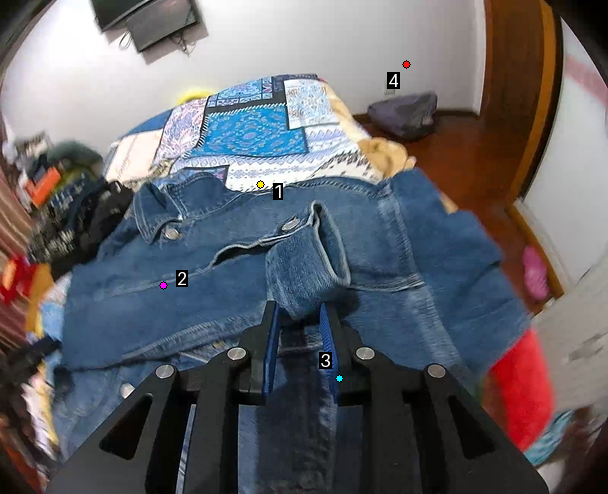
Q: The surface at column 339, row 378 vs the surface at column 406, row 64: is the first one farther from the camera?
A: no
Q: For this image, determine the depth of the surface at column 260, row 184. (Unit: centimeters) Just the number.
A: 35.7
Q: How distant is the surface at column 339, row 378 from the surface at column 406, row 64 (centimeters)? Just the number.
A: 175.8
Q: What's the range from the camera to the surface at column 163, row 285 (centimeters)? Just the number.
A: 23.1
